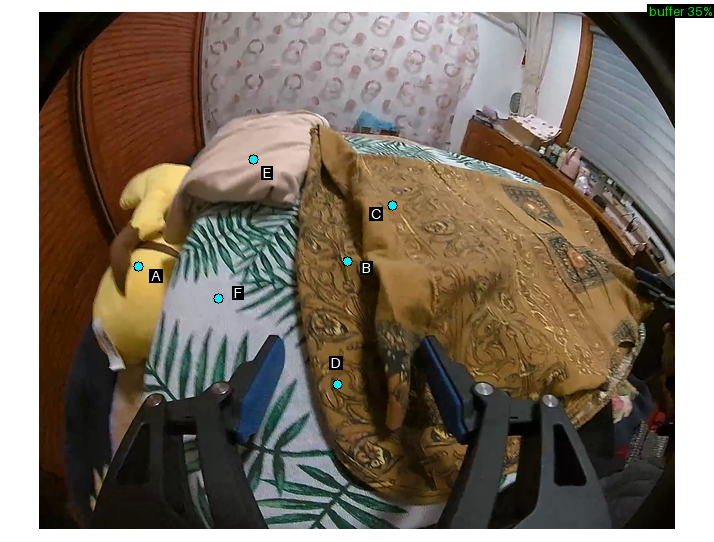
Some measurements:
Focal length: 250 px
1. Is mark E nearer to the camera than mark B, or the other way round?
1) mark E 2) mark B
2) mark B
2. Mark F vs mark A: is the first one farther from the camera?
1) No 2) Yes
1) No
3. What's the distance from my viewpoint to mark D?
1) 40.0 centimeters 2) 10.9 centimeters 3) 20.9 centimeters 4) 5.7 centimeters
2) 10.9 centimeters
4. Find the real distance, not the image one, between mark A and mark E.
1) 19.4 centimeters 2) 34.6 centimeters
1) 19.4 centimeters
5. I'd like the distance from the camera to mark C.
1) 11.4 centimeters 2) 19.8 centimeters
2) 19.8 centimeters
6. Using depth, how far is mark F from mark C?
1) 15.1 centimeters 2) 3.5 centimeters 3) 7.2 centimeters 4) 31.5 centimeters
1) 15.1 centimeters
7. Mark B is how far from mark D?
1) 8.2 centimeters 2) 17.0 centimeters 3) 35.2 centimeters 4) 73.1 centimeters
1) 8.2 centimeters
